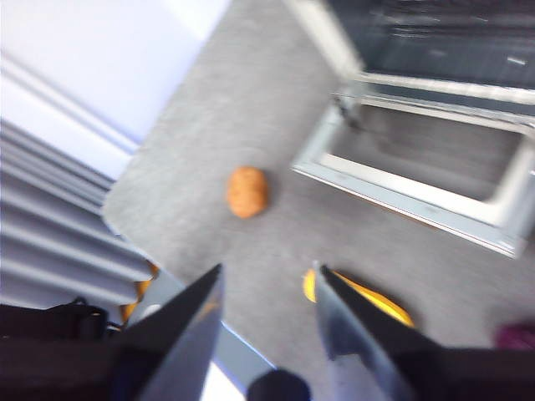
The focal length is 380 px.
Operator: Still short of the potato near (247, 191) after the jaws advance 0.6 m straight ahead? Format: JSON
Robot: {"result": false}
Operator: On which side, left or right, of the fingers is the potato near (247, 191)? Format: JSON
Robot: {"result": "left"}
